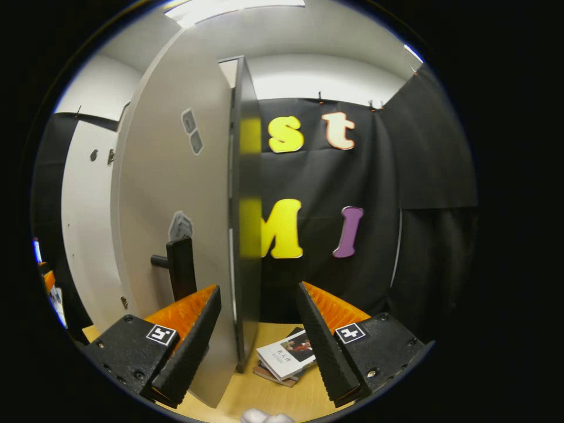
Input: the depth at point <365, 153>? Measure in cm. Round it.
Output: about 79 cm
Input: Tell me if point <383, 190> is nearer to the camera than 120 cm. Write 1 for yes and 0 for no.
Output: 1
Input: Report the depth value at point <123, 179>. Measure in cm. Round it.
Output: about 8 cm
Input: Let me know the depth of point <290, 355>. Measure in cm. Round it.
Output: about 36 cm
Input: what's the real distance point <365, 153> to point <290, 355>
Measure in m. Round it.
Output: about 1.02 m
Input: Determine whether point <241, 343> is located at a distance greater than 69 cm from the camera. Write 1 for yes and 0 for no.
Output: 0
